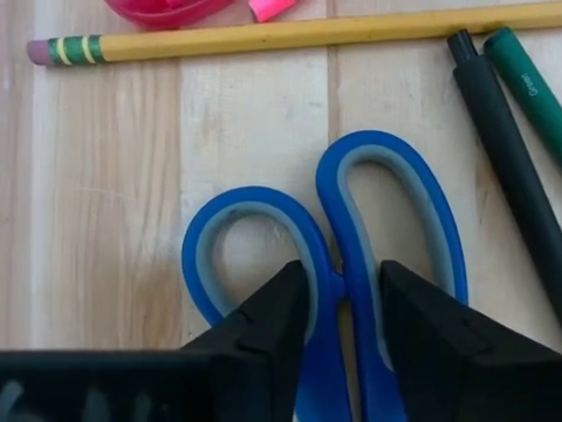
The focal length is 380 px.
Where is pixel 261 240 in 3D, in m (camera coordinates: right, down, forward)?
(-0.005, 0.008, 0.104)

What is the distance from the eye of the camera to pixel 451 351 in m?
0.061

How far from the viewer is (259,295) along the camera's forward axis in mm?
82

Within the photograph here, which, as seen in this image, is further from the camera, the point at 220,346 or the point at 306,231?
the point at 306,231

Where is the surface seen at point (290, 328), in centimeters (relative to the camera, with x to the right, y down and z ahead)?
(0.2, 2.3, 7.3)

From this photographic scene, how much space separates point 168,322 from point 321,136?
66 millimetres

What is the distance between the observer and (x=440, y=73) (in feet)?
0.331

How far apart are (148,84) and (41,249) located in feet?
0.177

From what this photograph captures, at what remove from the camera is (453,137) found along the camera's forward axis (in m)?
0.100

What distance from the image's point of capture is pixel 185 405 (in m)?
0.036

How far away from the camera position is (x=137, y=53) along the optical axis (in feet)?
0.346

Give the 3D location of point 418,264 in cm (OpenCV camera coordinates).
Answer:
(3.8, 1.5, 10.1)

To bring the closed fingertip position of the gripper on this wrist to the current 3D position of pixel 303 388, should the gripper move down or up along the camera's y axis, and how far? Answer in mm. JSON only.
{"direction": "down", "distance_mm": 25}

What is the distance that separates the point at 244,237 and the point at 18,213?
0.063 m

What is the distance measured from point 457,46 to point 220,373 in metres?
0.101

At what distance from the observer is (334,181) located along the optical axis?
9.5cm

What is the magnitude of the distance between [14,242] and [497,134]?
0.437 feet

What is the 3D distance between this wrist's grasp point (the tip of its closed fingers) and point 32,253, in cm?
8.7

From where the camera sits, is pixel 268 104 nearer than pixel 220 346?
No

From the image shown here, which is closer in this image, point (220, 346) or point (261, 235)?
point (220, 346)

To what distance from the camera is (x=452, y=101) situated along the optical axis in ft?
0.329

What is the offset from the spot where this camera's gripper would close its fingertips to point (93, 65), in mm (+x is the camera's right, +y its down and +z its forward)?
(-70, -60, 0)

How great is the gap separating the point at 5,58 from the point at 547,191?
15.4 centimetres

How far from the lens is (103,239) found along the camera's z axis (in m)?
0.107

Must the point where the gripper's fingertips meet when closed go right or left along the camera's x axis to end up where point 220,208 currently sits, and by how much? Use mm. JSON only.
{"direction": "left", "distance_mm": 34}
